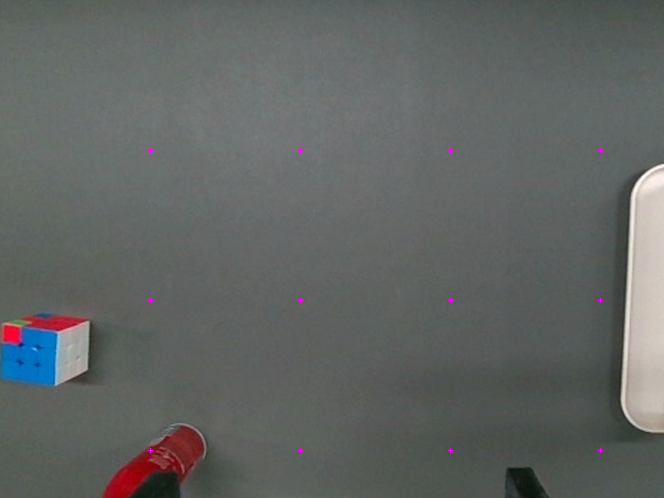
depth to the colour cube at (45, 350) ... 555 mm.
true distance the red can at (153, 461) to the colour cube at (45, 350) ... 156 mm.
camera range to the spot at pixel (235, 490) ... 594 mm.
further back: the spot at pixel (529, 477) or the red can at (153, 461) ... The red can at (153, 461).
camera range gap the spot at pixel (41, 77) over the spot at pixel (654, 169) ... 85 mm.
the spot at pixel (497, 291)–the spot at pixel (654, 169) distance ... 187 mm.
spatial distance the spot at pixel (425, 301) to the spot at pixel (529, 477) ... 428 mm.
